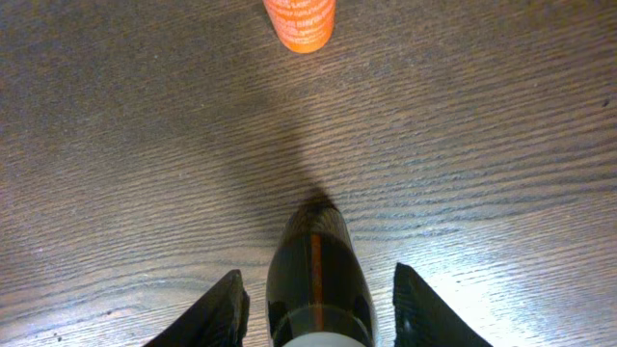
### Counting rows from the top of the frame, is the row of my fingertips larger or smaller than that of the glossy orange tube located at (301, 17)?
larger

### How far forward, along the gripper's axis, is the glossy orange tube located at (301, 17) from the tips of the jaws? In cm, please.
5.1

